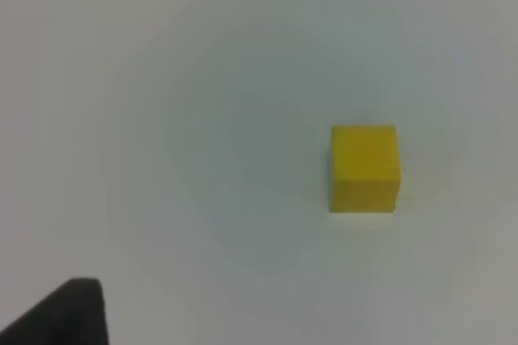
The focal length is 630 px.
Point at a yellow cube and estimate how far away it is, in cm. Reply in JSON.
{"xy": [364, 165], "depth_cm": 36.3}
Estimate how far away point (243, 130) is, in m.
0.428
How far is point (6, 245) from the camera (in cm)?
37.8
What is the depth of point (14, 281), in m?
0.365
